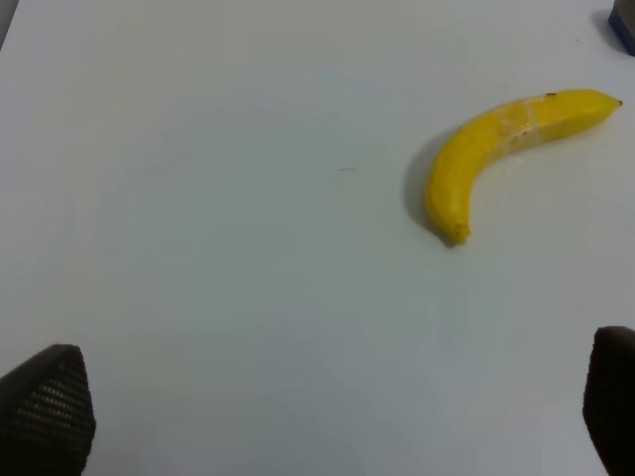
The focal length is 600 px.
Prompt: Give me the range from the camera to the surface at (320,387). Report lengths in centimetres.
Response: ~36.5 cm

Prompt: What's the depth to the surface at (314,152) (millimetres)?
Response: ~468 mm

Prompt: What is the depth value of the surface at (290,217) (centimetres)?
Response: ~43.4 cm

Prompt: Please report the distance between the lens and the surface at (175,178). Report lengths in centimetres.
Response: ~45.4 cm

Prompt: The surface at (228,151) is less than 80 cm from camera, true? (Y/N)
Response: Y

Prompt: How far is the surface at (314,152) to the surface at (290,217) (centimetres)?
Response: ~6.4 cm

